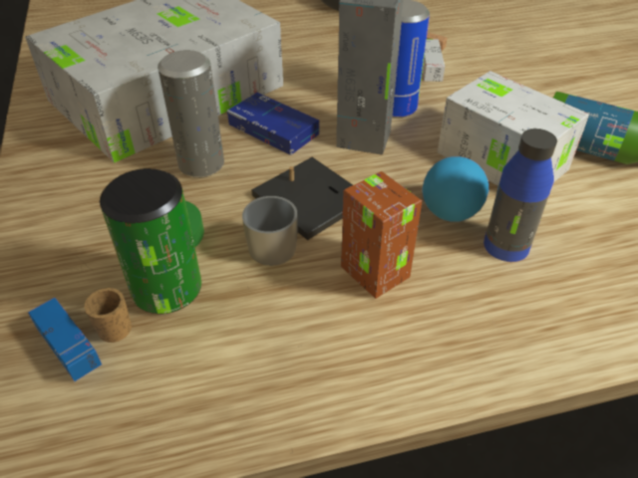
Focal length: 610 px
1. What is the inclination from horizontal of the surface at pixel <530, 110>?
0 degrees
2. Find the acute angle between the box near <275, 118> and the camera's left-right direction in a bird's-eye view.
39 degrees
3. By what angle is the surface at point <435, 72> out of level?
89 degrees
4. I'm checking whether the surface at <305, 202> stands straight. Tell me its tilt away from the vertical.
90 degrees
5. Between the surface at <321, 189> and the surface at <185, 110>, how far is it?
16.5 cm
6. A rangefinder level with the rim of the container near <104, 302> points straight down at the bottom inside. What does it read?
3.5 cm
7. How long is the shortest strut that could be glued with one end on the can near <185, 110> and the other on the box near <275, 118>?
5.2 cm
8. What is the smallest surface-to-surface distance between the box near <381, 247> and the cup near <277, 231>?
4.7 cm
